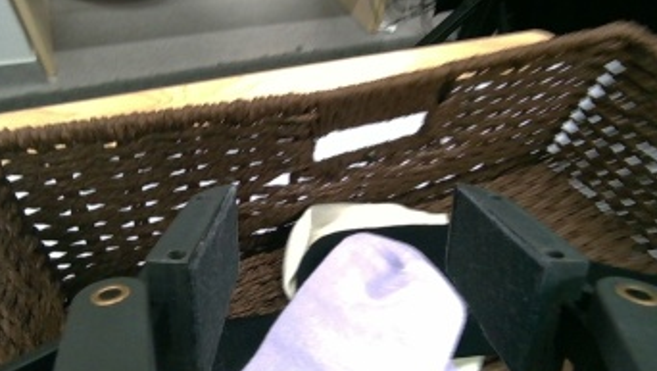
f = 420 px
<question>the point at pixel (x=354, y=345) or the surface at (x=154, y=27) nearer to camera</question>
<answer>point at pixel (x=354, y=345)</answer>
<question>The surface at (x=102, y=198) — depth (centimetres)?</question>
<answer>18.7</answer>
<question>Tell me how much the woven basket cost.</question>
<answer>Can't tell from the photo.</answer>
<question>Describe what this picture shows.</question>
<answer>Two dark gripper fingers reach into a brown woven basket that holds a pale lavender item and something cream-coloured and black behind it.</answer>
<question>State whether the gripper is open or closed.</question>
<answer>It's open.</answer>
<question>How far does the camera sit from the surface at (x=148, y=75) (centimetres)?</question>
<answer>133.1</answer>
